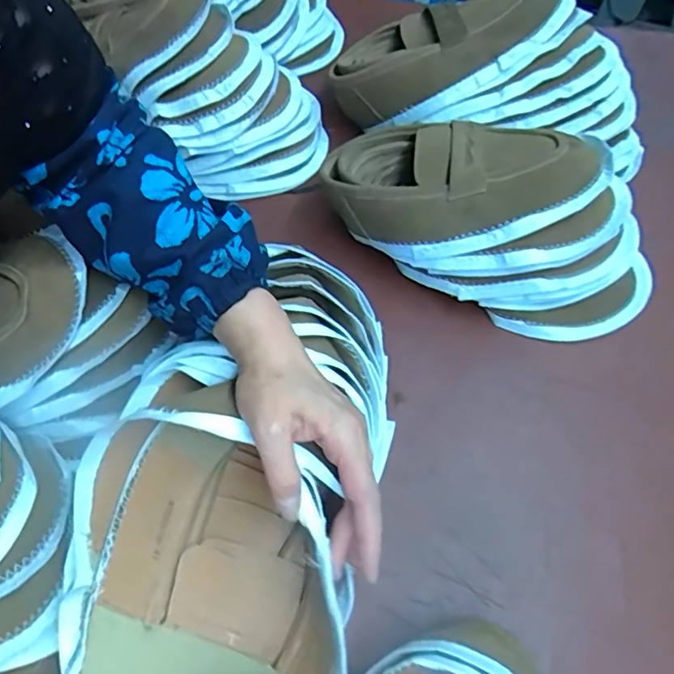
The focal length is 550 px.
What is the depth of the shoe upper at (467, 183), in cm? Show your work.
Endpoints: (329, 205), (611, 164)
Real size ~ 28.0 cm
Apparent size = sqrt((611 - 329)**2 + (205 - 164)**2) = 285 px
Distance from the camera = focal length * real size / apparent size = 550 * 28.0 / 285 = 54.0 cm
